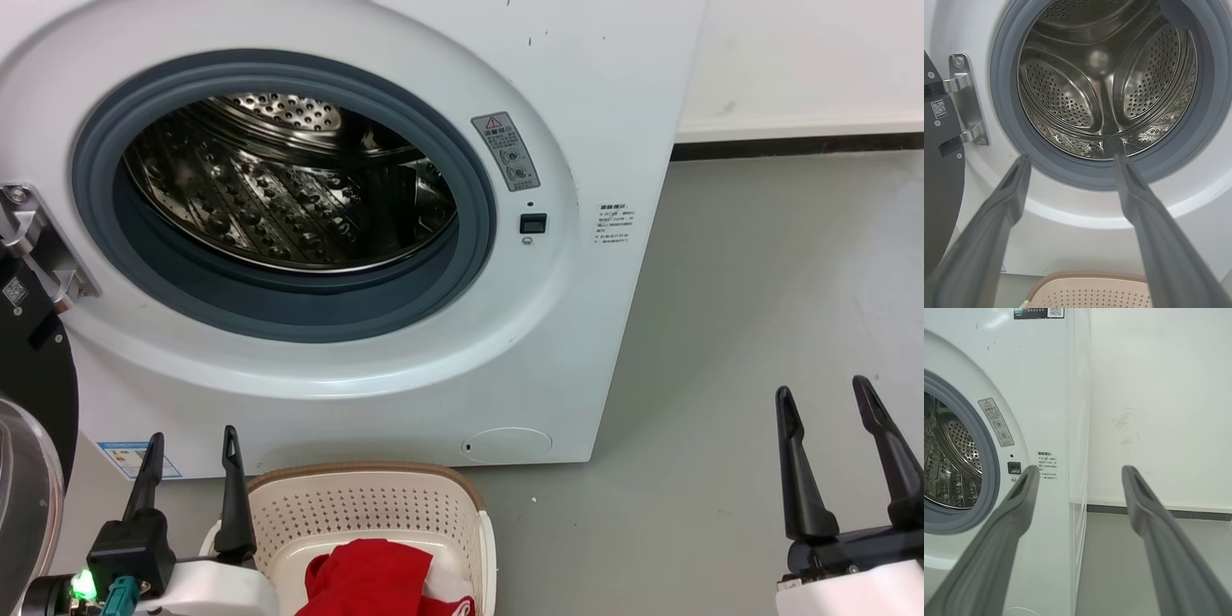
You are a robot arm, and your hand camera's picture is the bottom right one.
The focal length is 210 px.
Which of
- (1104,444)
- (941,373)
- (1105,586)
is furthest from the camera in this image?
(1104,444)

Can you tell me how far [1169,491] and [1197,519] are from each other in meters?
0.21

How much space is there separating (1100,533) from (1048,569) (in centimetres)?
54.1

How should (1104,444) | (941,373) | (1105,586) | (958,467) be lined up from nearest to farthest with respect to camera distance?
(941,373) → (1105,586) → (958,467) → (1104,444)

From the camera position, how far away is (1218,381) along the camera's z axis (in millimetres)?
818

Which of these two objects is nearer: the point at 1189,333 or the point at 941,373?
the point at 941,373

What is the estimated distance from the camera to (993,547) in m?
0.07

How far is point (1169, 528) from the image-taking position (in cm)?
7.5

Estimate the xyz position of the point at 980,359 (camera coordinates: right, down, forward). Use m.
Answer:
(-0.139, -0.145, 0.295)

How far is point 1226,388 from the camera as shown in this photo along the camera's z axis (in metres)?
0.82

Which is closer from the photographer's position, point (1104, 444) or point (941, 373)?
point (941, 373)

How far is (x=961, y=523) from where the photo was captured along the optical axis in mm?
434

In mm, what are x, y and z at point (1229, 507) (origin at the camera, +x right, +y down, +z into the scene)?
(711, 216, 980)

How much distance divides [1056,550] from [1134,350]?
787 millimetres

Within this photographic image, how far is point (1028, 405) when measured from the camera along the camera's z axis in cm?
30.9

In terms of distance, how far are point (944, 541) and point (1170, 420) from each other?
886 mm

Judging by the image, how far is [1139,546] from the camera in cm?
85.8

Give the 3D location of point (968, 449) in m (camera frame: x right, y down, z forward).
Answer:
(-0.410, -0.050, 0.790)

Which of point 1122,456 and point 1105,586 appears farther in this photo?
point 1122,456

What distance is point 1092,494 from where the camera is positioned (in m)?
1.06

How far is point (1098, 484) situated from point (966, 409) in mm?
778

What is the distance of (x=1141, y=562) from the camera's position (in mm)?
782

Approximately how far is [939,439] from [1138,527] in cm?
85.6
